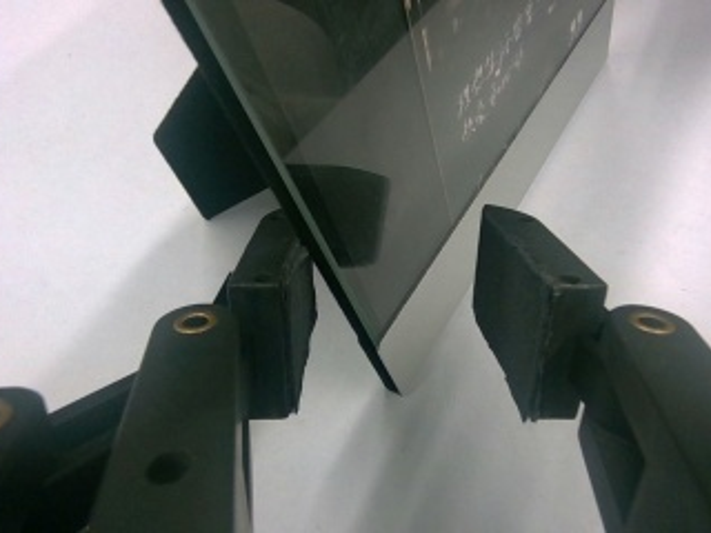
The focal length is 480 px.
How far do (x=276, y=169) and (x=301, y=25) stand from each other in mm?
20

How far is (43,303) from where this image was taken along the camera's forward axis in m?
0.160

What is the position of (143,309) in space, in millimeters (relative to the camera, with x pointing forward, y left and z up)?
(155, 67, -14)

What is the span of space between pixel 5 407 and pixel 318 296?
0.316 ft

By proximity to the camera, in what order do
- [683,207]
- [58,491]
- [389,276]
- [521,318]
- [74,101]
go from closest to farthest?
[58,491]
[521,318]
[389,276]
[683,207]
[74,101]

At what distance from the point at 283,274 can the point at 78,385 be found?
101 millimetres

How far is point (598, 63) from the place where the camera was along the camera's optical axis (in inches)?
7.28

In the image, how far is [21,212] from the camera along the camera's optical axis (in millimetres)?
182

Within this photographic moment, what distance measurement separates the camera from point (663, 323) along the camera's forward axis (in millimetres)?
73

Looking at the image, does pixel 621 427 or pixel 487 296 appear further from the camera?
pixel 487 296

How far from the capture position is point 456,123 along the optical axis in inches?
3.81

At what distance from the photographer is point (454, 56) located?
0.099 metres

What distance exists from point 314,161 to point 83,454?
2.06 inches

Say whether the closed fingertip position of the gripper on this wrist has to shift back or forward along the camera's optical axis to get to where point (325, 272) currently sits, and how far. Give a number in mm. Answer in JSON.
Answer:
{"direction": "back", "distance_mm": 28}

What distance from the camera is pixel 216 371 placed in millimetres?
66

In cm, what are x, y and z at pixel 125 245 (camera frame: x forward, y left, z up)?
(16.9, 8.0, 0.7)

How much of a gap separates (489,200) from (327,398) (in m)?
0.070

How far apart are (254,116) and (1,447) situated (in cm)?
5.0

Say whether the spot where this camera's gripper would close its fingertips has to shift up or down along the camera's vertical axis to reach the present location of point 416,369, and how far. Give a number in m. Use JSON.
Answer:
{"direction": "down", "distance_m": 0.033}

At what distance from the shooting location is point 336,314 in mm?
147

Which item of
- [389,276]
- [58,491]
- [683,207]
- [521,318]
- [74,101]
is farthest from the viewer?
[74,101]

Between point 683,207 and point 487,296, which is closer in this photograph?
point 487,296

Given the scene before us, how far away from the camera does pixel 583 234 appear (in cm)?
15.2

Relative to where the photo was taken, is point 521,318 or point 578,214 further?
point 578,214

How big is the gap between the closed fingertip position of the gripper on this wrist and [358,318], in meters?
0.024

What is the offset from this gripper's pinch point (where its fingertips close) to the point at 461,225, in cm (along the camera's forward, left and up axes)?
(0.9, -1.8, 0.5)

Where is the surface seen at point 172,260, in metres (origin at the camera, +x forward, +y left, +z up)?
(0.163, 0.062, 0.002)
